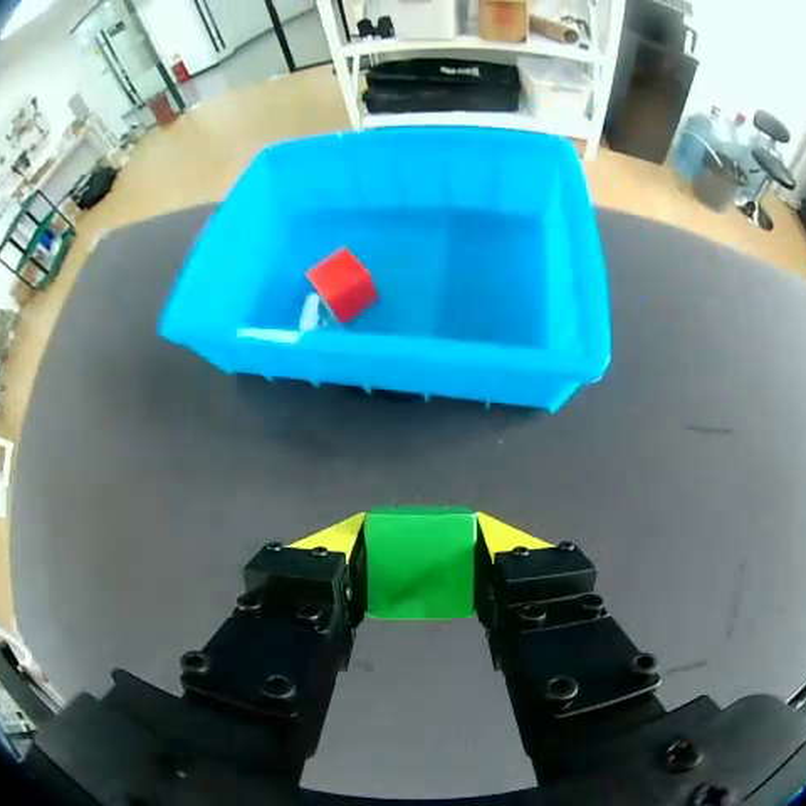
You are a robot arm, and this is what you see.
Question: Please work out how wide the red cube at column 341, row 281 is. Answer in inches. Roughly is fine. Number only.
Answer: 1

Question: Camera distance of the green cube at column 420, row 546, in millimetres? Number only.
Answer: 92

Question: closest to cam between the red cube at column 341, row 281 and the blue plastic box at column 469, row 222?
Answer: red cube

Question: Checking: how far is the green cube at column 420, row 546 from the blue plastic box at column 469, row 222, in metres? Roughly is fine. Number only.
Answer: 0.23

